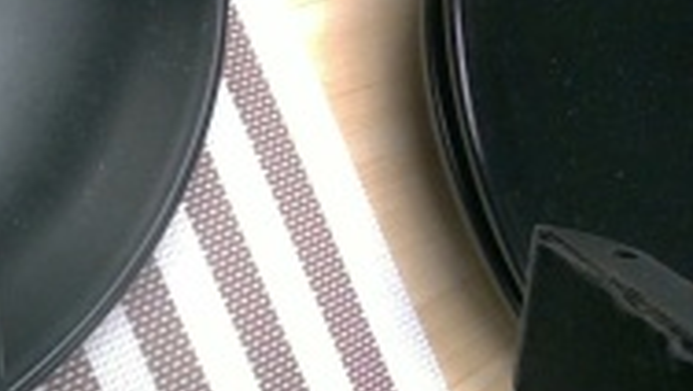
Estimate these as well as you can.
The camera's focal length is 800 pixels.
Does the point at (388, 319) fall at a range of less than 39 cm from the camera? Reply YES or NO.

YES

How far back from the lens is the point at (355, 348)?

19.7 cm

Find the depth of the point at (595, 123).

23.9 cm

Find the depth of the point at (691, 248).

25.2 cm

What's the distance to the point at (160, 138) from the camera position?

15.1 cm

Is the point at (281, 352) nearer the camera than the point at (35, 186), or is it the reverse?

The point at (35, 186)

